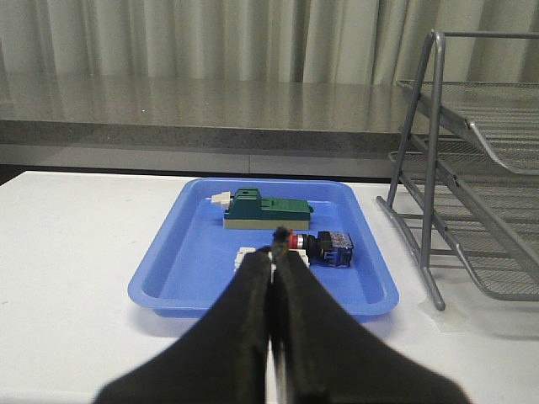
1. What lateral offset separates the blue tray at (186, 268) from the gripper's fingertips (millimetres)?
The TCP must translate sideways to align with the blue tray at (186, 268), by 88 mm left.
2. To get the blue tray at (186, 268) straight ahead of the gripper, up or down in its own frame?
In gripper coordinates, pointing straight at the blue tray at (186, 268) requires the gripper to move down.
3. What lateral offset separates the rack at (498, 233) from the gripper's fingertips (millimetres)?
The TCP must translate sideways to align with the rack at (498, 233), by 181 mm right.
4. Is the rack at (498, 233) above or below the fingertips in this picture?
The rack at (498, 233) appears above the fingertips in the picture.
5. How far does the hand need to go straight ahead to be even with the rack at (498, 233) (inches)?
Ignoring sideways offset, the rack at (498, 233) is ahead of the fingertips along the gripper's pointing direction by 7.6 in.
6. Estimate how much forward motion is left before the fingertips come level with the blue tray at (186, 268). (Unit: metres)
In the gripper's forward direction, the gap from the tips to the blue tray at (186, 268) measures 0.304 m.
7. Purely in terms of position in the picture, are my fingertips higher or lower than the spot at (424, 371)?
The fingertips are higher in the picture.
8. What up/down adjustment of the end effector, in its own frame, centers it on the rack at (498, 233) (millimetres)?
The up/down offset of the rack at (498, 233) from the tool axis, in the tool frame, is 78 mm down.
